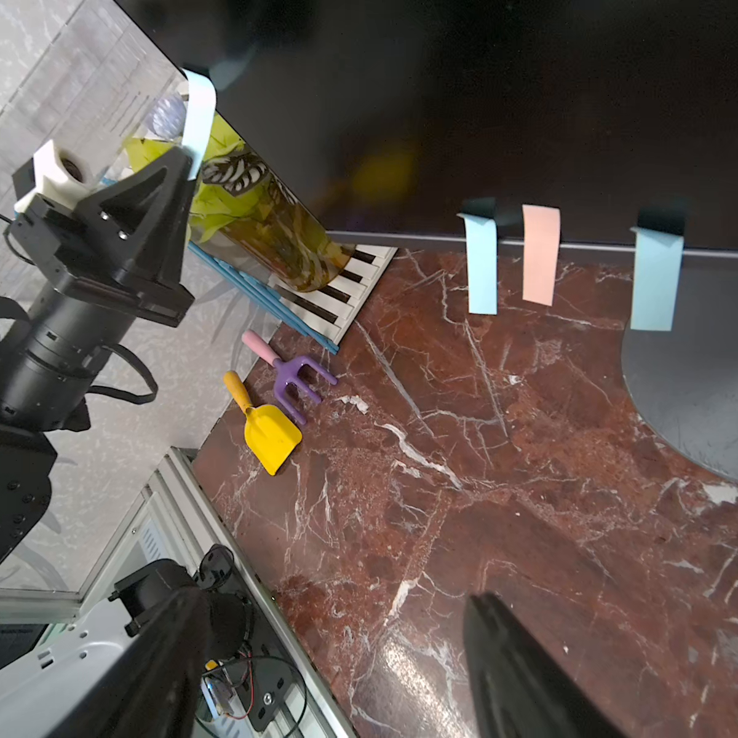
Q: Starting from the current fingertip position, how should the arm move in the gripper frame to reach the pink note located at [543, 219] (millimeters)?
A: 119 millimeters right / 55 millimeters up / 187 millimeters forward.
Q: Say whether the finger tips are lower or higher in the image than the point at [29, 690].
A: Higher.
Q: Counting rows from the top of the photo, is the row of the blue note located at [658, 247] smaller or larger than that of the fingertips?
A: Smaller.
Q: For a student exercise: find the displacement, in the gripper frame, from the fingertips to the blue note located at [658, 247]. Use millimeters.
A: 166 millimeters right / 46 millimeters up / 155 millimeters forward.
